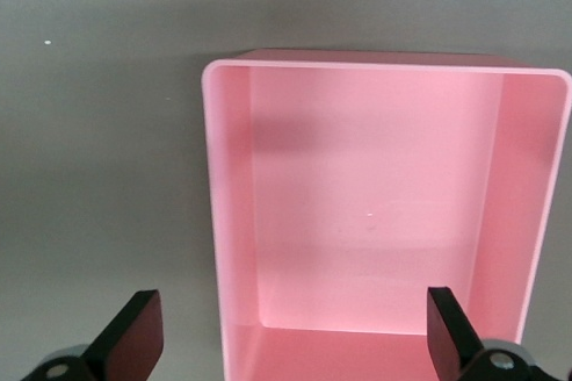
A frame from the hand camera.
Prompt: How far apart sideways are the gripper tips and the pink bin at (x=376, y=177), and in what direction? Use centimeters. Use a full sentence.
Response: In the left-right direction, the pink bin at (x=376, y=177) is displaced from the claw by 6.2 centimeters to the right.

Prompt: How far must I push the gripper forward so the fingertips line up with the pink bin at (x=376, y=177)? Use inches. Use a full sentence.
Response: Along where the gripper points, the separation between its tips and the pink bin at (x=376, y=177) is 10.0 inches.

